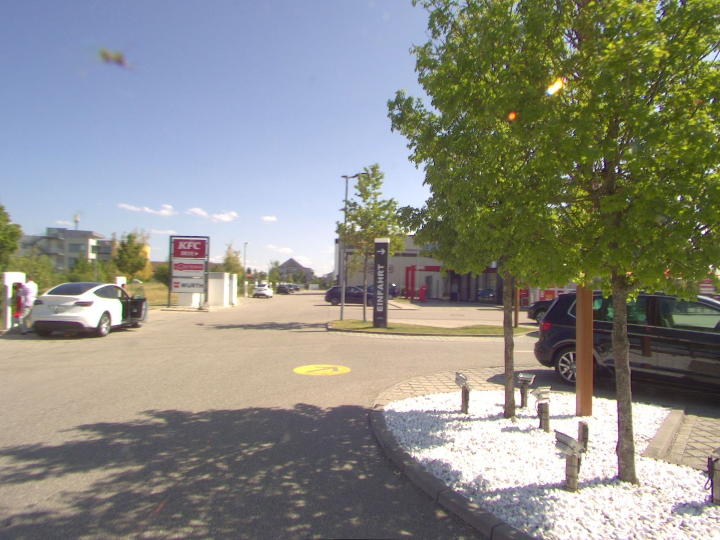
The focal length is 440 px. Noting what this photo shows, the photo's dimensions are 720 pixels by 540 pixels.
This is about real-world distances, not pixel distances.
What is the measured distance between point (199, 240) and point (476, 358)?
21780 millimetres

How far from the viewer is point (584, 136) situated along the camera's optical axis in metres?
2.46

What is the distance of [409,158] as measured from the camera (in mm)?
3622

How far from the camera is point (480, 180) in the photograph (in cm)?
357

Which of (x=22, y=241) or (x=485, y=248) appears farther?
(x=22, y=241)

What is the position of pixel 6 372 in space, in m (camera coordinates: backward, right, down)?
(-7.68, -6.26, 1.75)

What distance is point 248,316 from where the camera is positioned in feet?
72.0

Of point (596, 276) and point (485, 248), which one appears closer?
point (596, 276)

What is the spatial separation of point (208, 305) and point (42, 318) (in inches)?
552

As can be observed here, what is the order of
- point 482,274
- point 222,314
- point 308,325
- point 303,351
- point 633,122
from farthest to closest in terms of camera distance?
point 222,314, point 308,325, point 303,351, point 482,274, point 633,122

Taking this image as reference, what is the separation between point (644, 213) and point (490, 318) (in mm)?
21455

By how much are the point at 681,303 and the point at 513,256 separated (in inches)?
60.4

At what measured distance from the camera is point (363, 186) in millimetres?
17389

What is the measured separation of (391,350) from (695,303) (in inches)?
318

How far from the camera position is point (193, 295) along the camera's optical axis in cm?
2881

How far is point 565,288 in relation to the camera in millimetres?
3065

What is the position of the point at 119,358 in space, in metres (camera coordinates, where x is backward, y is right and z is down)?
(-9.16, -5.05, 1.80)

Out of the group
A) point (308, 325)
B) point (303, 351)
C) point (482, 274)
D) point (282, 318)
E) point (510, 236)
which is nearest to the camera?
point (510, 236)

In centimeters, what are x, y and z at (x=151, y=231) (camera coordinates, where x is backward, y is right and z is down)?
(-7133, -3384, -611)

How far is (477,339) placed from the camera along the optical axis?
13.7 m

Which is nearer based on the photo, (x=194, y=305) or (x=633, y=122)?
(x=633, y=122)

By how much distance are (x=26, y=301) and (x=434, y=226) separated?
14.0 meters

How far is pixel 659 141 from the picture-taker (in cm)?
246
